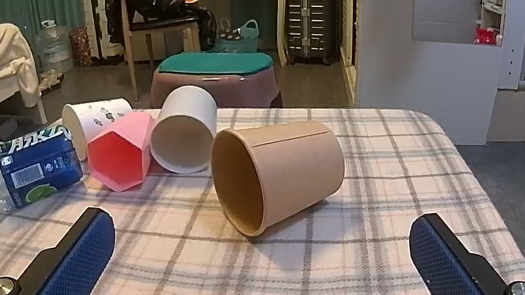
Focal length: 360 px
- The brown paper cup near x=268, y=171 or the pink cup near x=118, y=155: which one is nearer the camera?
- The brown paper cup.
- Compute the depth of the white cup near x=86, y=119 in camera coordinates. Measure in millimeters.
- I'd say 382 millimeters.
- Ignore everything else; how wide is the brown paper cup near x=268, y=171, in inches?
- Around 2.9 inches across.
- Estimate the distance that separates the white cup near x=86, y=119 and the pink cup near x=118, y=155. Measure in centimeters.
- About 8.7 centimeters, straight-line.
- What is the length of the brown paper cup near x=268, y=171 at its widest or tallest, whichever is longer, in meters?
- Maybe 0.117 meters.
